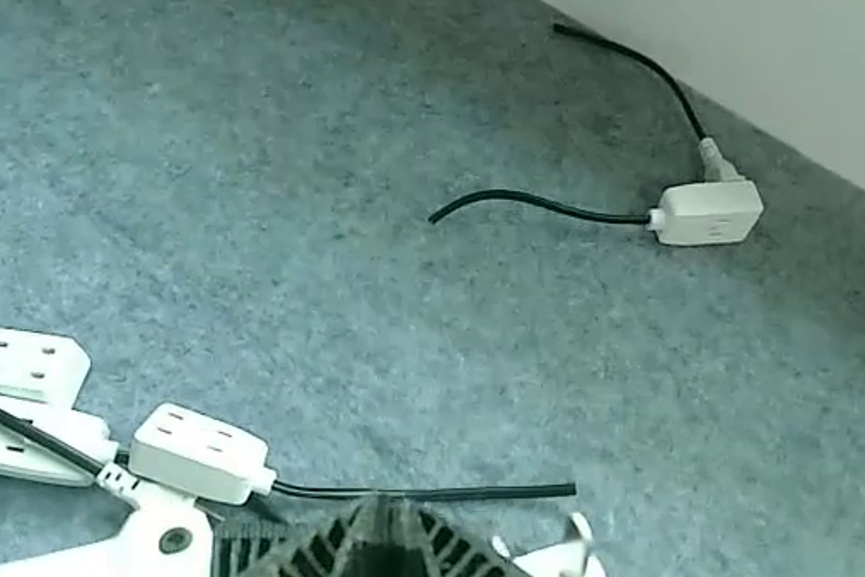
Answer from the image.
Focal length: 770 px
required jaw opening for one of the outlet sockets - 3.1 centimeters
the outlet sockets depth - 29.2 centimeters
